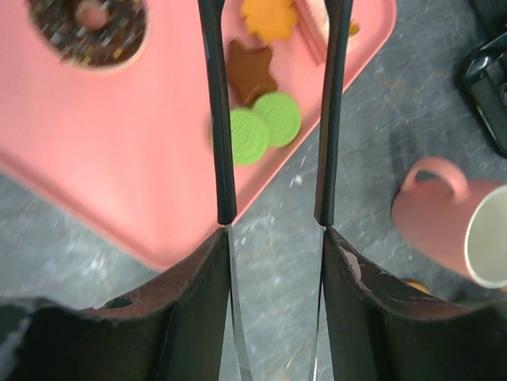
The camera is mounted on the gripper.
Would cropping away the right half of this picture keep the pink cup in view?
No.
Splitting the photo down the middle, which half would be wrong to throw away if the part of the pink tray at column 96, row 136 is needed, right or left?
Left.
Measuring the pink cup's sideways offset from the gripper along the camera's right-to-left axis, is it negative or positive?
Negative.
